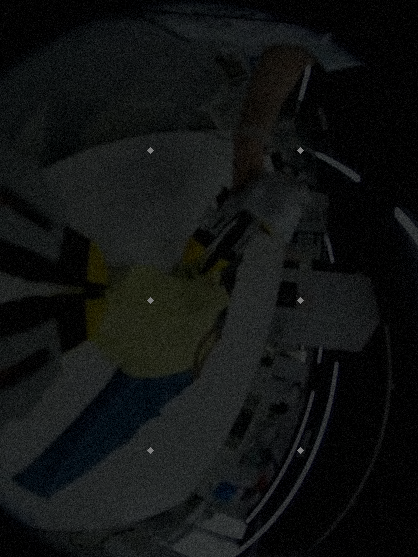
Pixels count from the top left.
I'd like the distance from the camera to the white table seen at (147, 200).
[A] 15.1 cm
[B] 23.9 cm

B

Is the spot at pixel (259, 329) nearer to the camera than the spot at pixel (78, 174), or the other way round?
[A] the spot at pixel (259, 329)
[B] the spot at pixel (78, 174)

B

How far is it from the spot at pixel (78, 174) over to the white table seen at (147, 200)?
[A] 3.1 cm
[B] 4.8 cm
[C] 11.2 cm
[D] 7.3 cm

C

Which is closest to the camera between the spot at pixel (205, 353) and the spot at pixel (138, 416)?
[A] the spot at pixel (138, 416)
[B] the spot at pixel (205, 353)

A

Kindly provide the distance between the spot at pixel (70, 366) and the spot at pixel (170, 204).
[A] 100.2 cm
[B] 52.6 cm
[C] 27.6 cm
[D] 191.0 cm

C

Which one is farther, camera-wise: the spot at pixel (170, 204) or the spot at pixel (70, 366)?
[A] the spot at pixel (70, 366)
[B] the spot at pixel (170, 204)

B

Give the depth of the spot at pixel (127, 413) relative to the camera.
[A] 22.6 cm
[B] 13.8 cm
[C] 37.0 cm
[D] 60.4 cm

A

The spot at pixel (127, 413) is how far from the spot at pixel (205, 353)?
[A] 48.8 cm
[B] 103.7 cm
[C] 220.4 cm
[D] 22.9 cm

D

